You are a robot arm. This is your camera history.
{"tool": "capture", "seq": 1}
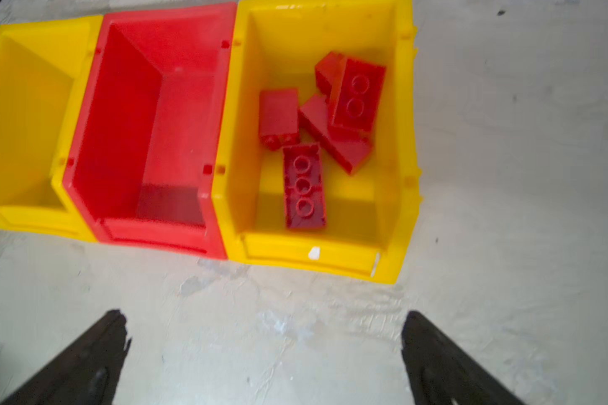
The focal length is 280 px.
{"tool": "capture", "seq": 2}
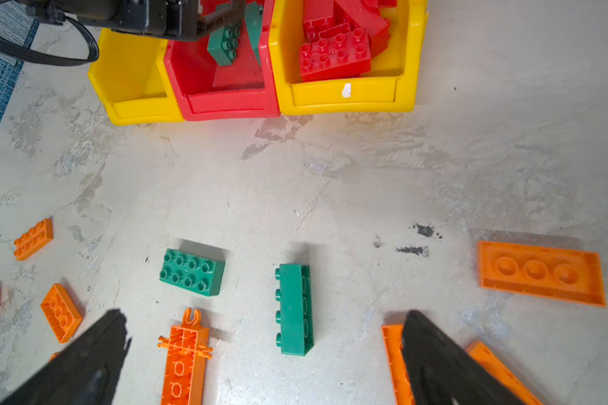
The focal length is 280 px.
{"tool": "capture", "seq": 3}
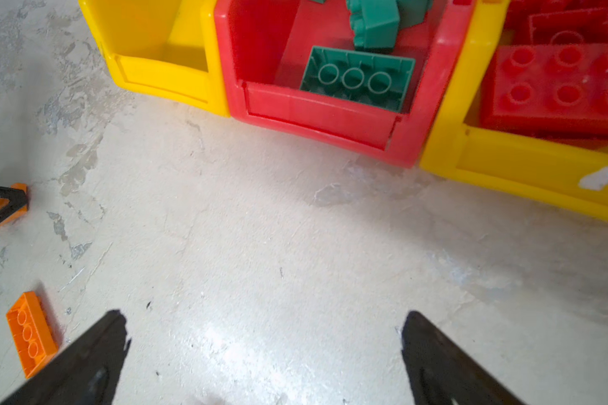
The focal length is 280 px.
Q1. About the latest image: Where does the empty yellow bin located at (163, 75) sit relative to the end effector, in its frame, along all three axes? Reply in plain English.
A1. Looks like 7.3 centimetres to the left, 5.2 centimetres up and 16.1 centimetres forward.

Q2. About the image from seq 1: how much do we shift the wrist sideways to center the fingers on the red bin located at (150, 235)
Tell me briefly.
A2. 9.0 centimetres to the left, roughly.

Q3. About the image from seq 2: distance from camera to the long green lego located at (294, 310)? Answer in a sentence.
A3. That's 22.7 centimetres.

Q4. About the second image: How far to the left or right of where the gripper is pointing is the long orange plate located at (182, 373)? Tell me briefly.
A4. Best guess: 7.2 centimetres to the left.

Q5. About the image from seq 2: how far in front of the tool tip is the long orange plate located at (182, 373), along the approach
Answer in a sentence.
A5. The long orange plate located at (182, 373) is 9.1 centimetres ahead.

